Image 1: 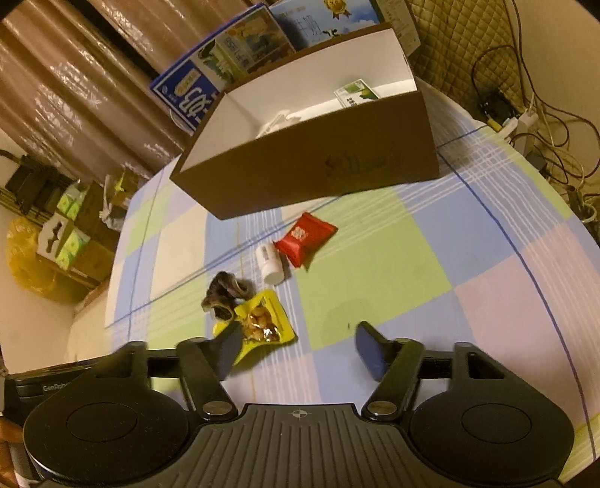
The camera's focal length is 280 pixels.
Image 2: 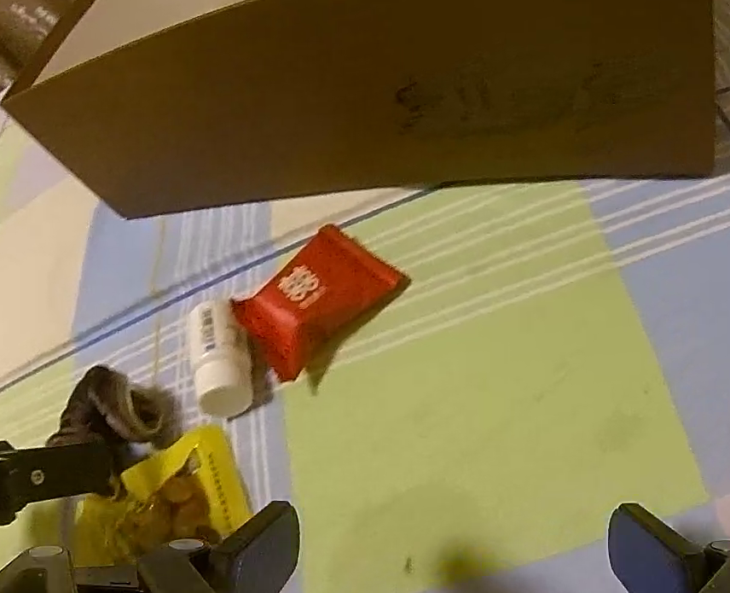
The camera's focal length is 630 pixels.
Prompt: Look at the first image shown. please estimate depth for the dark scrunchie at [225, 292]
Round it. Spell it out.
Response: thirteen inches

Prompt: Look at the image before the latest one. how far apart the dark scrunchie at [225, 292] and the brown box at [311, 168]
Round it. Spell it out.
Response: seven inches

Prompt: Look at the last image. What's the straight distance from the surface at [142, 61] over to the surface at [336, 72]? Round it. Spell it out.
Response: three inches

